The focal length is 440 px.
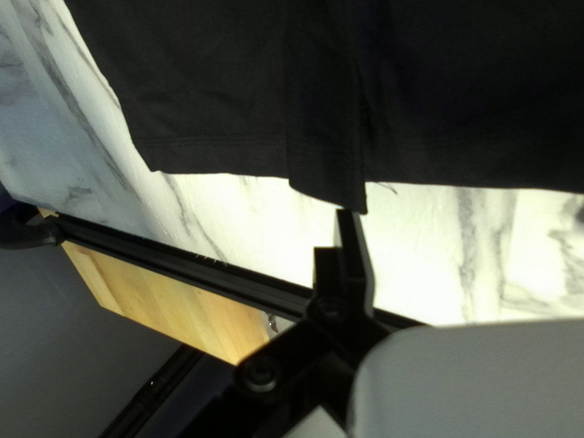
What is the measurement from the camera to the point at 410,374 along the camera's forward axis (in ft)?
0.225

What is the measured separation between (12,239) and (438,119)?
410mm

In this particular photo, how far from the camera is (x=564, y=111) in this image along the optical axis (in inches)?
5.51

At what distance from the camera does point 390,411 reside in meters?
0.064

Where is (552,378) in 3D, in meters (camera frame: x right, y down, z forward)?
(0.040, 0.025, 0.066)

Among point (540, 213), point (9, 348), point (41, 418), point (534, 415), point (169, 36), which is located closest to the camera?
point (534, 415)

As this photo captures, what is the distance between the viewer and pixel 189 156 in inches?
10.09

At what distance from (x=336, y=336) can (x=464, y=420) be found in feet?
0.118

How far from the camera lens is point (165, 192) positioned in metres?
0.302

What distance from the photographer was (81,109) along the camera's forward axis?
0.295 metres

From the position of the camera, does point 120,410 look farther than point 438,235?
Yes

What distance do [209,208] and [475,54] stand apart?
187 millimetres

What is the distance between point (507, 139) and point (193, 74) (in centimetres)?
14.7

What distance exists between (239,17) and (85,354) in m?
0.545

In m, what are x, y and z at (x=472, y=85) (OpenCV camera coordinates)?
(0.062, -0.046, 0.151)

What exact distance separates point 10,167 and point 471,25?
1.371 ft

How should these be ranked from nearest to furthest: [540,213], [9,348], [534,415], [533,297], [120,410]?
[534,415]
[540,213]
[533,297]
[9,348]
[120,410]

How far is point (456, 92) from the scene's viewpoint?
155mm

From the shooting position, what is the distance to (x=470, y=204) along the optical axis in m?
0.182

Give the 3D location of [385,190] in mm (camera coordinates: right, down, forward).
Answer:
(43, -13, 201)

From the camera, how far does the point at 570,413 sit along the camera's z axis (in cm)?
6.1

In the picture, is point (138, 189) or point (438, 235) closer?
point (438, 235)

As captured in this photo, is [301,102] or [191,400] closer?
[301,102]
